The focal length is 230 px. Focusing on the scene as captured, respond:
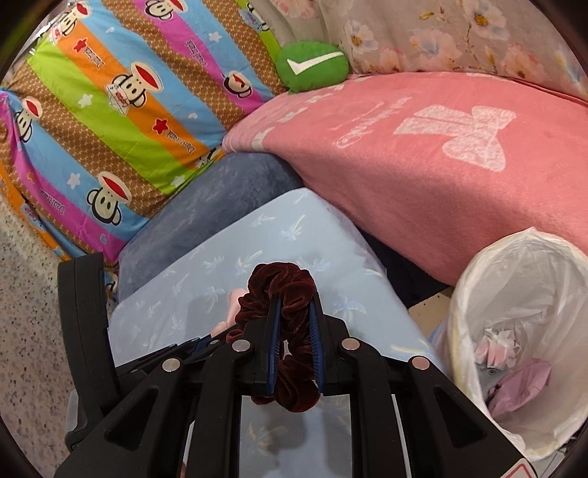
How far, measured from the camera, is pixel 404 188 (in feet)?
1.069

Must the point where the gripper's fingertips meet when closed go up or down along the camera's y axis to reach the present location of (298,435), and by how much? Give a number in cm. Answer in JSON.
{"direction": "down", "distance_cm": 14.3}

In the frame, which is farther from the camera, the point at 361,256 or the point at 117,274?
the point at 117,274

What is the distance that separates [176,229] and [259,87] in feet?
2.501

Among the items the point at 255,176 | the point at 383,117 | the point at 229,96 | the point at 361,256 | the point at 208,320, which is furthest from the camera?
the point at 229,96

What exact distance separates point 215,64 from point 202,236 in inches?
29.69

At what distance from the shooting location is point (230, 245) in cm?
41.6

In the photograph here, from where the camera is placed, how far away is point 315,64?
0.806 metres

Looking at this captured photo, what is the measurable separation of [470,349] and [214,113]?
1.057 meters

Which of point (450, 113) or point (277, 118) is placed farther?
point (277, 118)

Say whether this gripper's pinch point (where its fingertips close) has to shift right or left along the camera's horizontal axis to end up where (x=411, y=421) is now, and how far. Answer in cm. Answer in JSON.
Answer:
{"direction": "right", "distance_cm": 3.8}

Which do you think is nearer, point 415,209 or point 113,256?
point 415,209

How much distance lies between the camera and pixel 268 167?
67.0cm

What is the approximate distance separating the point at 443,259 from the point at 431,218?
0.261 ft

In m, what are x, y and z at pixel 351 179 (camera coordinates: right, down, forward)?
(0.111, -0.135, 0.431)

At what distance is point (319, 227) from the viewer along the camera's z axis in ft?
1.126

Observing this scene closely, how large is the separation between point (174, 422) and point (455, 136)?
0.441 metres

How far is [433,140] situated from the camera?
0.286 m

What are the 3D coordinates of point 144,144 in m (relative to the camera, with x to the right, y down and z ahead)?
(-0.579, -0.397, 0.671)

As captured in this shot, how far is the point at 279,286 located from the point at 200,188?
30.97 inches

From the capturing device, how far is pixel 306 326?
116mm

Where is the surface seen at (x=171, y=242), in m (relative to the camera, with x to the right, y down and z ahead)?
(-0.358, -0.016, 0.593)

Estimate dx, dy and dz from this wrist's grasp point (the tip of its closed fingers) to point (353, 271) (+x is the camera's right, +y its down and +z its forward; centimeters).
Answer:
(6.8, -0.8, 13.7)

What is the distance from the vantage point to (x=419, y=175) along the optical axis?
0.285m

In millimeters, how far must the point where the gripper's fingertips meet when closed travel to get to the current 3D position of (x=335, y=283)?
145

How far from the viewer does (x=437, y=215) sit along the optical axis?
0.983 ft

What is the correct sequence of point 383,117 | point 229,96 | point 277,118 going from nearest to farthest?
point 383,117, point 277,118, point 229,96
